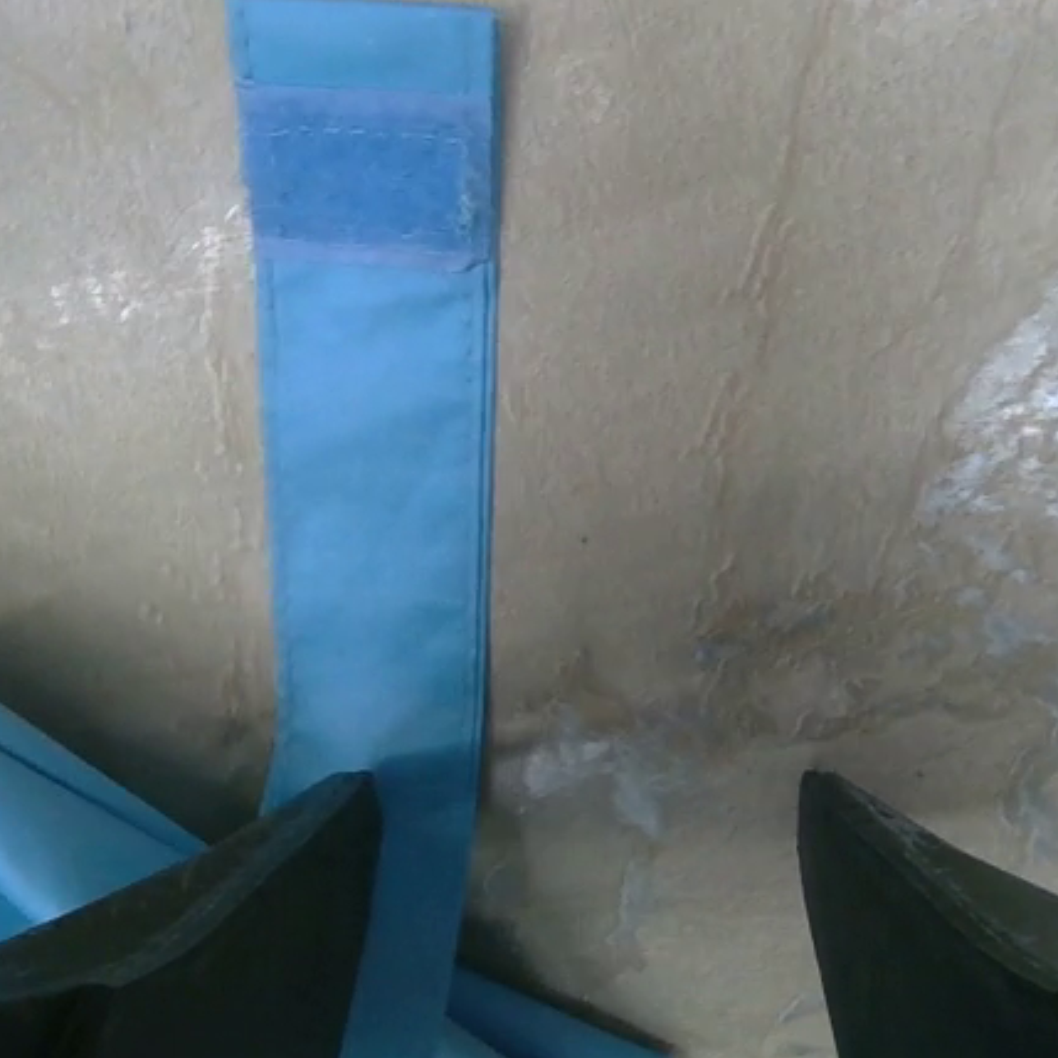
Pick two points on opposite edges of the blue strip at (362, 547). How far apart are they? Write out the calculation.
True size ≈ 3.0 cm
Opposite edges: (271, 549), (486, 546)
Size in pixels = √((486 - 271)² + (549 - 546)²) = 215 px
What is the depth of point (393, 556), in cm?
14.6
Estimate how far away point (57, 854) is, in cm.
12.8
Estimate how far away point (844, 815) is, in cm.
12.1
